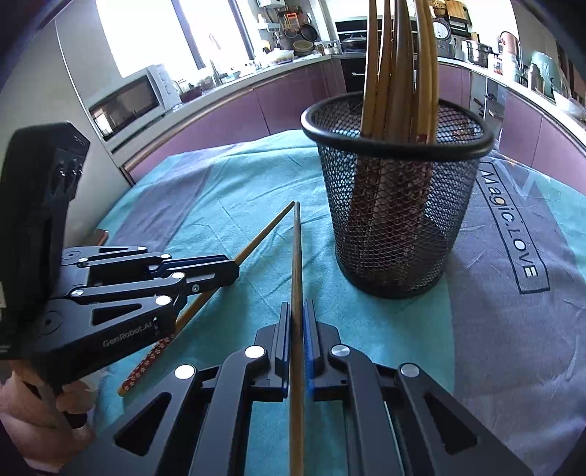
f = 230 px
What is the distance between the camera and the spot at pixel <315, 395>?
I'd estimate 6.7 centimetres.

Give the depth of the spot at pixel <191, 147> relative to the camera.
65.9 centimetres or so.

From this vantage point, how far off is the spot at pixel <258, 445>?
Roughly 8.8 centimetres from the viewpoint.

